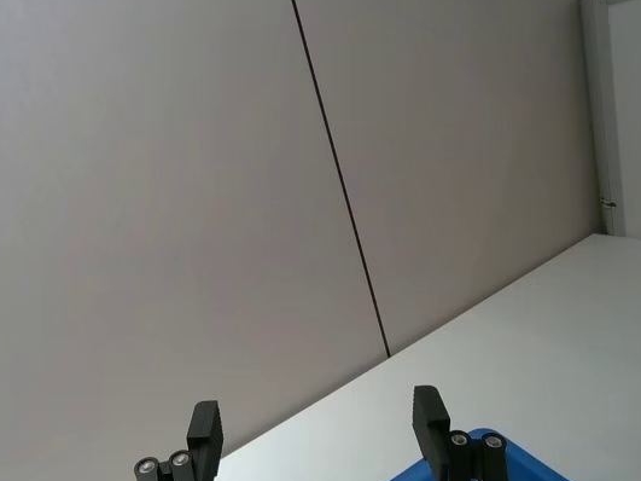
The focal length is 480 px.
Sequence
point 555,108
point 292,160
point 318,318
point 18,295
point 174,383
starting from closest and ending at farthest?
1. point 18,295
2. point 174,383
3. point 292,160
4. point 318,318
5. point 555,108

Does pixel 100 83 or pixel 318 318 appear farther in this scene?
pixel 318 318

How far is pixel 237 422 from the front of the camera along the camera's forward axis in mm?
513

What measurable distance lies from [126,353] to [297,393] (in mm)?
201

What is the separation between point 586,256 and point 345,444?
47.0 centimetres

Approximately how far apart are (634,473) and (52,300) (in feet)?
1.638

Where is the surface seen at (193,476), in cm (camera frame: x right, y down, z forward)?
(-4.0, 7.5, 14.8)

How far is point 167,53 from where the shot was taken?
1.427 feet

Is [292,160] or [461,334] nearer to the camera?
[292,160]

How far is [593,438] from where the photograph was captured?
0.413 m

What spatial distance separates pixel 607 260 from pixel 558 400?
1.007 ft

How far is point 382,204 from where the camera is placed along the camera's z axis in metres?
0.574

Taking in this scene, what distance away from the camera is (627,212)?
0.706m

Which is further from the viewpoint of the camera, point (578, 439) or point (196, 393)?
point (196, 393)

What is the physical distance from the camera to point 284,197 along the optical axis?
51.0 cm

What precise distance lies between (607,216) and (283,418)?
22.56 inches

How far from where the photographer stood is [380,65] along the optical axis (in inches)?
21.60

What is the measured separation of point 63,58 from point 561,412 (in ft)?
1.796

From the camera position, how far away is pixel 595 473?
382 millimetres

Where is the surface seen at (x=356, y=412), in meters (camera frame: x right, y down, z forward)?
(0.039, 0.188, 0.518)

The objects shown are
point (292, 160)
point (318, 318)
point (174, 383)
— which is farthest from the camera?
point (318, 318)

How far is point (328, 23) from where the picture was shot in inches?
20.14

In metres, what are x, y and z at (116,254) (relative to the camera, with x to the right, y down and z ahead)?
(-0.189, 0.013, 0.432)
